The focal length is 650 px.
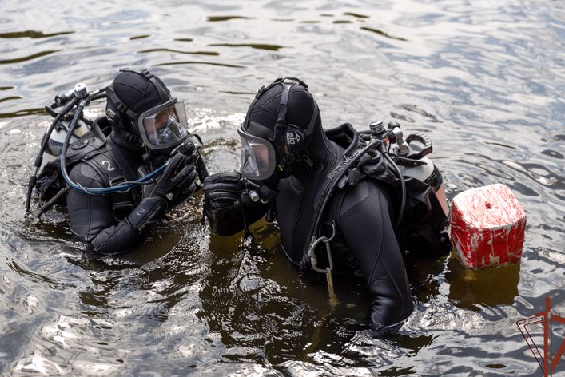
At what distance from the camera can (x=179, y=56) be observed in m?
7.98

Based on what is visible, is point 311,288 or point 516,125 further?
point 516,125

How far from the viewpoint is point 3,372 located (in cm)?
372

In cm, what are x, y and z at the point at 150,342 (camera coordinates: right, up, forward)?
(-80, -93, 393)

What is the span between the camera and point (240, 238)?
191 inches

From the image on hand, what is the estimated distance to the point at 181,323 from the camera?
13.3ft

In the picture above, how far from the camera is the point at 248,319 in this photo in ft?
13.3

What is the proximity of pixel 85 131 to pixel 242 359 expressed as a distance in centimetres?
231

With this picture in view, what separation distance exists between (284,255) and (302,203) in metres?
0.71

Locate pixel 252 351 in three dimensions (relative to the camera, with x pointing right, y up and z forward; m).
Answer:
(-0.17, -0.95, 3.80)

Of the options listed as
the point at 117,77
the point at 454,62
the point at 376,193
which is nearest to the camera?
the point at 376,193

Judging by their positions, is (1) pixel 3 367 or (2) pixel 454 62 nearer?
(1) pixel 3 367

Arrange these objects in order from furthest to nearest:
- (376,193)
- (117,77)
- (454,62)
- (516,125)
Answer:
(454,62), (516,125), (117,77), (376,193)

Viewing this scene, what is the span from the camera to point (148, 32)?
8.63 meters

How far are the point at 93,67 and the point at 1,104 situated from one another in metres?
1.19

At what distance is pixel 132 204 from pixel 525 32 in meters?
5.86

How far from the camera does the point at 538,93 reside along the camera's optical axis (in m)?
6.95

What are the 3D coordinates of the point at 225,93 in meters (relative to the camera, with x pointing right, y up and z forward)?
(-0.62, 1.03, 7.10)

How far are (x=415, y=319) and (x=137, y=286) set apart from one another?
1849 millimetres

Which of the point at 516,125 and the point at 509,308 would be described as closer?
the point at 509,308

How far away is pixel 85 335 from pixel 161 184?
1.14 meters

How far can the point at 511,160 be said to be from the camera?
19.0ft

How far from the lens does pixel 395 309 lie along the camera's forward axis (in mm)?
3600
